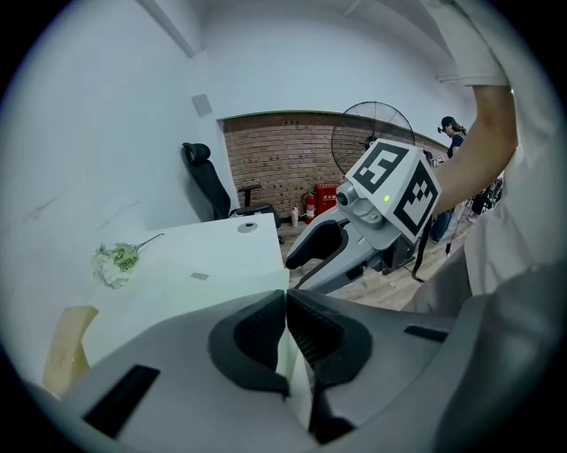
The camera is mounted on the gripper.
How far is point 197,211 from me, looking through this camera? Measure in cm. Tell me briefly. -> Somewhere near 98 cm.
depth from camera for point 244,263
Measure in cm. Tell me briefly. -> Depth: 29 cm.
From where this photo was taken, how far away is point 243,195? Measure in cm. Tell me briefly. -> Estimated at 178 cm.
Is point 345,119 more distant from the camera than 70 cm? -> yes
Work out how far point 295,132 is from the camera's viewpoint. Measure in cm. Tell me briefly. -> It's roughly 143 cm from the lens.
What distance is point 291,221 from the camera at? Measure in cm. Tell me briefly. -> About 204 cm from the camera.
What is the distance between the camera and point 265,104? Measure in cm. Tell me briefly. -> Close to 110 cm.
I want to know how far point 291,221 is from point 197,211. Measure in cm. Tell me briefly. -> Around 135 cm, point to point.
